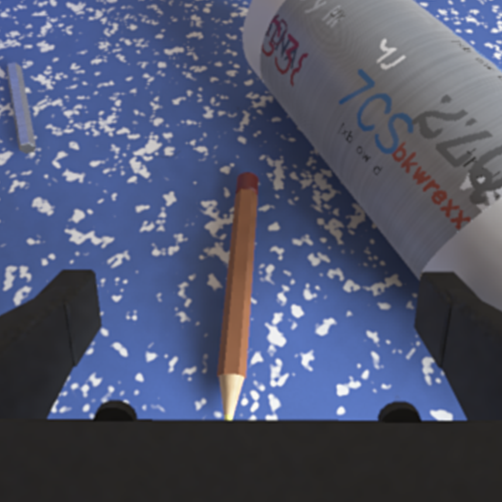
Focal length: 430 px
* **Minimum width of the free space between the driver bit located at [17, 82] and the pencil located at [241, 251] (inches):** 3.2 in
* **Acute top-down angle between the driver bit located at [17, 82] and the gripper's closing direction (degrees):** 67°
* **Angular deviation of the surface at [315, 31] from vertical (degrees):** 45°
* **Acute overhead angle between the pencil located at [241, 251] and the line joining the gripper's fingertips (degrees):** 87°
